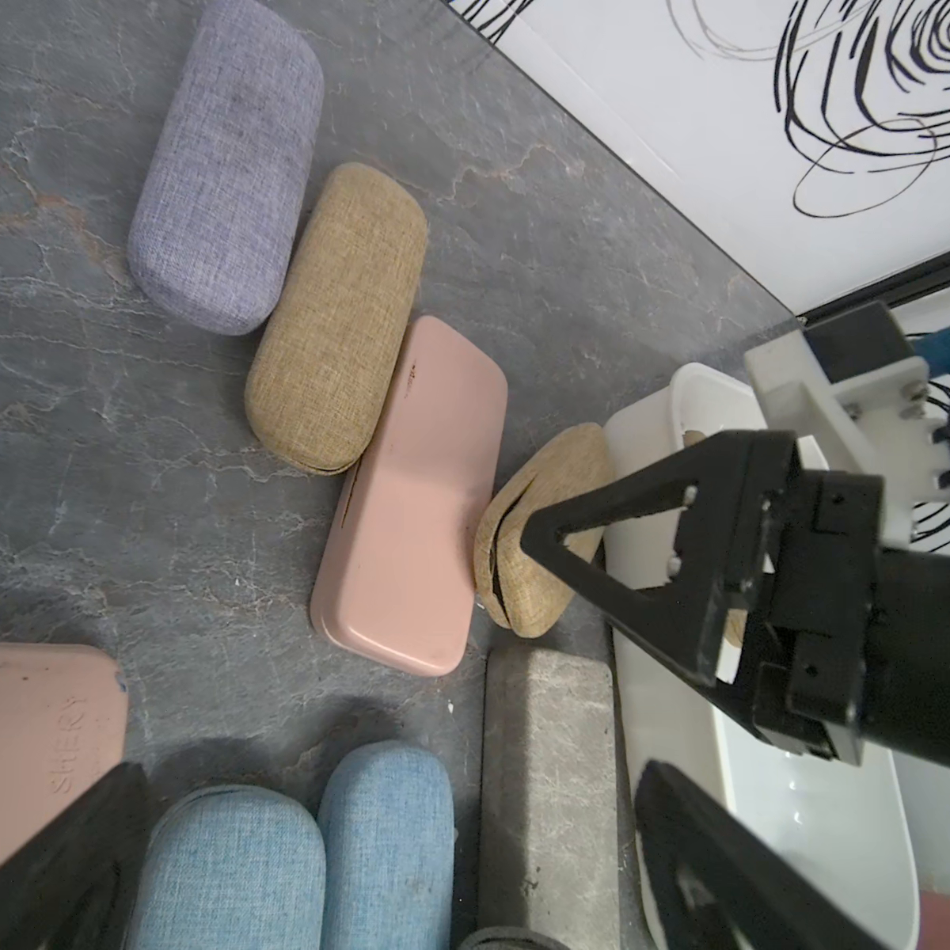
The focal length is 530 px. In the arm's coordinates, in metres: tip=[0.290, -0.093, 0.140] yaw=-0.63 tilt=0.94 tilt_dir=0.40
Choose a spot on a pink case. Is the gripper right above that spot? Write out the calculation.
Pink case: at (393, 595)
Where the gripper would land: (193, 713)
Offset right in the picture ≈ 0.070 m
Offset up in the picture ≈ 0.042 m
Picture right, in the arm's axes = (cos(yaw), sin(yaw)) = (cos(-0.63), sin(-0.63)) = (0.808, -0.589)
Picture up, in the arm's axes = (-sin(yaw), cos(yaw)) = (0.589, 0.808)
Move = offset right × picture right + offset up × picture up = 0.070 × (0.808, -0.589) + 0.042 × (0.589, 0.808) = (0.081, -0.007) m
Target = tip + move = (0.290, -0.093) + (0.081, -0.007) = (0.371, -0.100) m
Length of the move = √(0.081² + (-0.007)²) = 0.081 m
Lined up (within 0.02 m)? 0.081 ≥ 0.02, so no
